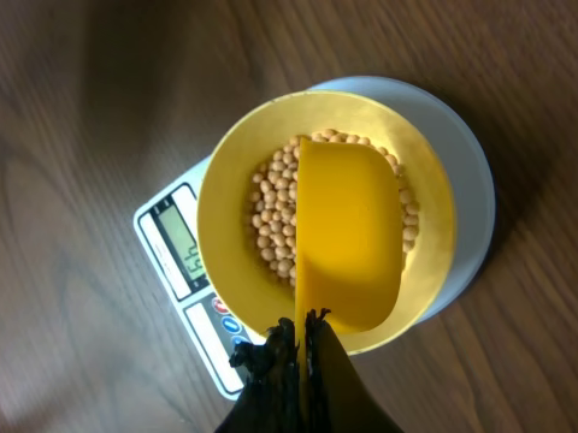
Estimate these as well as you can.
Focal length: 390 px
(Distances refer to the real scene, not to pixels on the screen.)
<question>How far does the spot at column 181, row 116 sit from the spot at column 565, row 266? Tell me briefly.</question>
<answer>Around 10.3 inches, point to point.</answer>
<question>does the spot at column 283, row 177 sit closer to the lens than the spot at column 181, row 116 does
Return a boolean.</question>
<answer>True</answer>
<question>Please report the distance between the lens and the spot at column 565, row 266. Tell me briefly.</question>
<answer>I'd say 8.6 inches.</answer>
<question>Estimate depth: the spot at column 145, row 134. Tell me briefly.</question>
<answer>11.5 inches.</answer>
